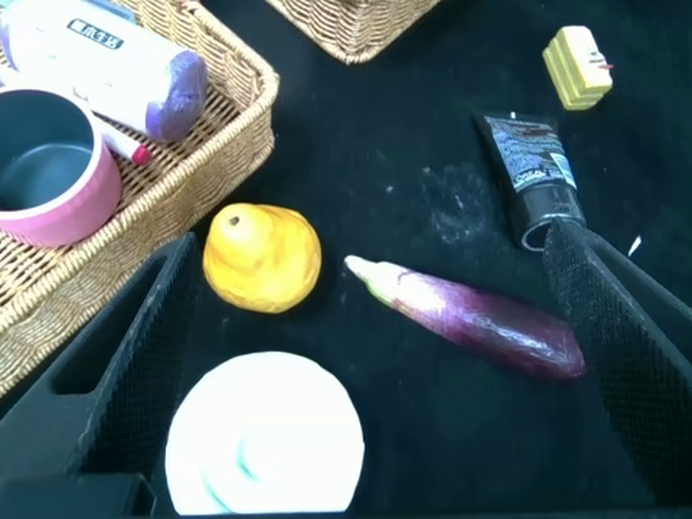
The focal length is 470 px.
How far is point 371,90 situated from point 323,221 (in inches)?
5.11

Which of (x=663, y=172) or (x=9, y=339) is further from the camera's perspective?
(x=663, y=172)

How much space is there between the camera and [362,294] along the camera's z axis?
1.070ft

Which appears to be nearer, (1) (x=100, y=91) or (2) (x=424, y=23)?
(1) (x=100, y=91)

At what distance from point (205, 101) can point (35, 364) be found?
205 mm

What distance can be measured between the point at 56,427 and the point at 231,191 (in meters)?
0.28

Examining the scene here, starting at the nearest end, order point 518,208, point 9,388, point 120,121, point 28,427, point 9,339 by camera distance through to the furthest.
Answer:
point 28,427
point 9,339
point 9,388
point 120,121
point 518,208

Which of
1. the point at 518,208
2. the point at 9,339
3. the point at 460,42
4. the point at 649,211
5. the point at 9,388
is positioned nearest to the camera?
the point at 9,339

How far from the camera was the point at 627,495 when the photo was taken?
1.006 ft

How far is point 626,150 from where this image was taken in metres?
0.41

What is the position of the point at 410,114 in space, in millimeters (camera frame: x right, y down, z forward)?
(53, -120, 388)

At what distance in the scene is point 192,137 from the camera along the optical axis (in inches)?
13.44

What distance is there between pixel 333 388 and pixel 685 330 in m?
0.20

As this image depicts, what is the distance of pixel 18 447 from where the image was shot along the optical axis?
0.06 meters

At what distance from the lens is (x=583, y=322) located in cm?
10.6

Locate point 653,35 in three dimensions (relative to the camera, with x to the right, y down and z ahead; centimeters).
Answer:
(30.7, -22.4, 46.7)

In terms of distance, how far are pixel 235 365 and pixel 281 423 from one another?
4.3 cm

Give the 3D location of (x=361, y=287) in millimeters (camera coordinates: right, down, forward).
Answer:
(11, 20, 328)

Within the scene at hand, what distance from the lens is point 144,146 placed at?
32.9cm

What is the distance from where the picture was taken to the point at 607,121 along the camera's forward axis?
419mm

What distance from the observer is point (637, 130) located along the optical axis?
42.1 cm

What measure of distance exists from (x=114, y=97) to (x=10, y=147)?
0.08m

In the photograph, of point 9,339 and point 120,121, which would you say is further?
point 120,121
